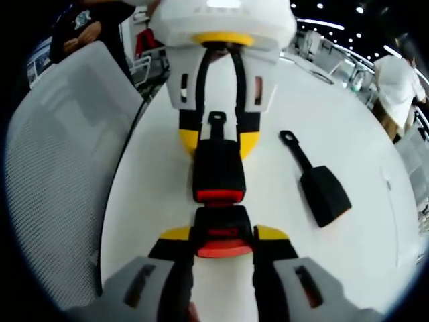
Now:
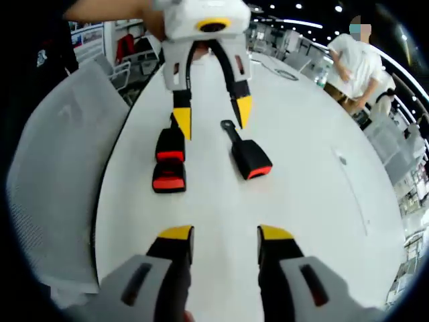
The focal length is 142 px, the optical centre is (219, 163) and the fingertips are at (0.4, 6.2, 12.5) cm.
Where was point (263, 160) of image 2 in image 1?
[343, 201]
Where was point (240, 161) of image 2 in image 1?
[317, 201]
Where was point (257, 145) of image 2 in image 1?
[332, 175]
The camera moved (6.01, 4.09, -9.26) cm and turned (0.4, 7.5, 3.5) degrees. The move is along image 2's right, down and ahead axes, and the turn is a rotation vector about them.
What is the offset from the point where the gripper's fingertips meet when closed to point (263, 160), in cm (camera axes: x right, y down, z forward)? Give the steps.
Match in image 1: (343, 201)
Lens distortion: too large to triangulate
Estimated depth: about 22.5 cm
Right of the camera: about 7.2 cm
Down from the camera: about -0.5 cm
Offset = (right, down, depth) - fingertips = (7.2, -0.5, 22.5) - (0.4, 6.2, 12.5) = (6.8, -6.7, 10.0) cm
Between the fingers? no
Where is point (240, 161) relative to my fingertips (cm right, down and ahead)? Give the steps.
Match in image 1: (317, 201)
Lens distortion: too large to triangulate
Estimated depth: about 23.2 cm
Right of the camera: about 3.6 cm
Down from the camera: about -0.4 cm
Offset = (right, down, depth) - fingertips = (3.6, -0.4, 23.2) - (0.4, 6.2, 12.5) = (3.2, -6.6, 10.7) cm
Between the fingers? no
